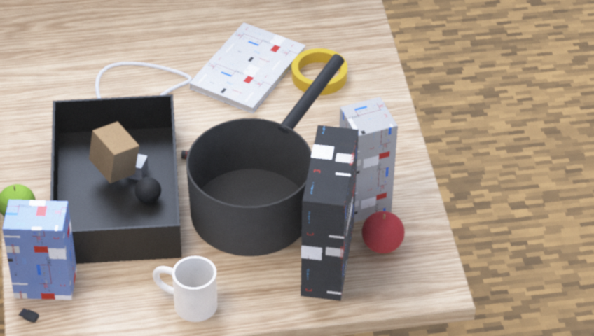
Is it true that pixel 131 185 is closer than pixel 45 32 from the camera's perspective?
Yes

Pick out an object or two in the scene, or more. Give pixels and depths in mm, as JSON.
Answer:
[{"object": "mug", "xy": [191, 288], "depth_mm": 2434}, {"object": "pot", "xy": [253, 178], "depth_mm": 2697}]

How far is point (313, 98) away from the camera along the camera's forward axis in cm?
266.2

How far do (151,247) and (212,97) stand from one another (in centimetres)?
38.5

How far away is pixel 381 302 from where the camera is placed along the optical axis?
2.518 m

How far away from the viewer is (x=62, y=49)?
2926 millimetres

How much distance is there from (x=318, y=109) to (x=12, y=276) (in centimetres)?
63.8

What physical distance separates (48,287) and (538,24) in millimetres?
2011

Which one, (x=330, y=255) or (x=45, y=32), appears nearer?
(x=330, y=255)

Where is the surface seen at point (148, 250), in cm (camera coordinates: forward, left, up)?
(255.8, 23.1, -12.9)

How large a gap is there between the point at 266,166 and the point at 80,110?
0.327m

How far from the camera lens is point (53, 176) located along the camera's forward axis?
260.3 cm

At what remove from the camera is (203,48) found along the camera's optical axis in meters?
2.932

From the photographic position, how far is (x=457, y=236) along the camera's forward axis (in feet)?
11.937

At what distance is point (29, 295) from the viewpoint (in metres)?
2.509

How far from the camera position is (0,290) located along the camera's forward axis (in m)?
3.515

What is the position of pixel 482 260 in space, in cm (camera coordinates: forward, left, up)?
(359.1, -40.6, -20.2)
